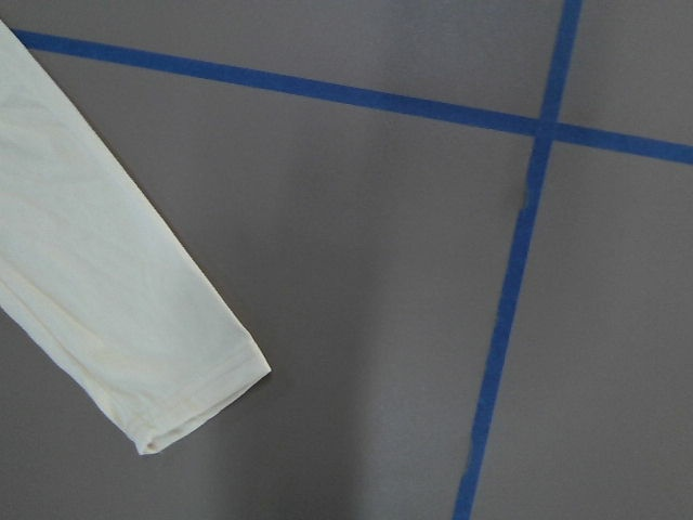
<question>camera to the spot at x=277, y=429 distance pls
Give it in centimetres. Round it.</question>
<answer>31</answer>
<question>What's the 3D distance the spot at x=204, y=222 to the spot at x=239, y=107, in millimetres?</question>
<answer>71</answer>
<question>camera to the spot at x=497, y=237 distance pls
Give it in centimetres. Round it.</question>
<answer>29</answer>
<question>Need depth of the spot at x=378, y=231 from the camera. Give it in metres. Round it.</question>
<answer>0.29</answer>
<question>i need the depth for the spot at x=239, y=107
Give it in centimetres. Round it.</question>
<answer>29</answer>
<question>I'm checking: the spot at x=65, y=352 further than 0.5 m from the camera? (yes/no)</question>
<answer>No.</answer>
